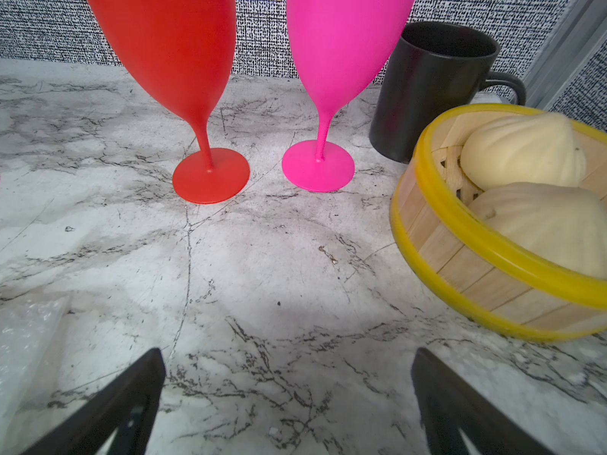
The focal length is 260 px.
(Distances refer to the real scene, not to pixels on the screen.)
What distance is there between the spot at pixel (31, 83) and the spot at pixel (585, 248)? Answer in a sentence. Measured in 3D, the distance from the spot at pixel (31, 83) to the spot at pixel (585, 248) is 0.617 metres.
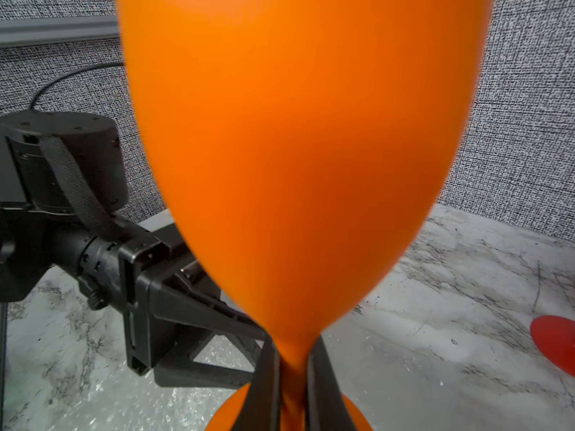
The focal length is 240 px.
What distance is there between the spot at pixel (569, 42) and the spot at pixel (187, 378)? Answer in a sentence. Measured in 3D, the distance from the spot at pixel (569, 42) to the spot at pixel (187, 378) is 0.584 metres.
